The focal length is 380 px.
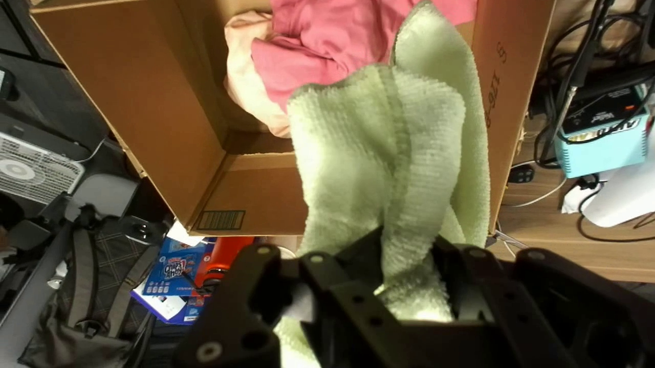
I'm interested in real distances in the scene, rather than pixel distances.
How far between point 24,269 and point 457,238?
2581 mm

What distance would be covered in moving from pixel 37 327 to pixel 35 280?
0.17 meters

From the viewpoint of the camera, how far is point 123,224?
78.3cm

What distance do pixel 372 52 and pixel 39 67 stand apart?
1770 millimetres

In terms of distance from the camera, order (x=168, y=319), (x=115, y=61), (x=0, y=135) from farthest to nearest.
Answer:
(x=0, y=135) → (x=168, y=319) → (x=115, y=61)

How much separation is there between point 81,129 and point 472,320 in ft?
7.34

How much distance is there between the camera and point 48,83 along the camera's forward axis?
170.1cm

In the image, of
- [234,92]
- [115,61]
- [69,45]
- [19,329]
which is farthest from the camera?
[19,329]

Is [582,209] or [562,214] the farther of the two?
[562,214]

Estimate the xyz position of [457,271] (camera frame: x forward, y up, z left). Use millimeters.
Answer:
(119, -27, -41)

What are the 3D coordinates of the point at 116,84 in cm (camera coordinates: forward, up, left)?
(45.6, 12.4, 25.8)

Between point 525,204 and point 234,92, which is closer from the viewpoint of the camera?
point 234,92

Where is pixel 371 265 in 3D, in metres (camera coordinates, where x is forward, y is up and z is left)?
(0.121, -0.026, -0.014)

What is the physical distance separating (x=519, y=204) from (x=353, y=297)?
85.1 centimetres

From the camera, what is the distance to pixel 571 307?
104mm

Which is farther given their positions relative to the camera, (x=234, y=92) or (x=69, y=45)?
(x=234, y=92)

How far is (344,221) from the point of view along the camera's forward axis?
5.73 inches

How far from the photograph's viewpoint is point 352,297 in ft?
0.32

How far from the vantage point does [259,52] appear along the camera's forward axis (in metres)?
0.55

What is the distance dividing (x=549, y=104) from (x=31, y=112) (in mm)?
2213

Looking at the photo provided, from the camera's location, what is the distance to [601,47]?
57.5 centimetres

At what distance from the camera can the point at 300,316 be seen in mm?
100

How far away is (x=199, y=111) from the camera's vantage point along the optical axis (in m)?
0.64
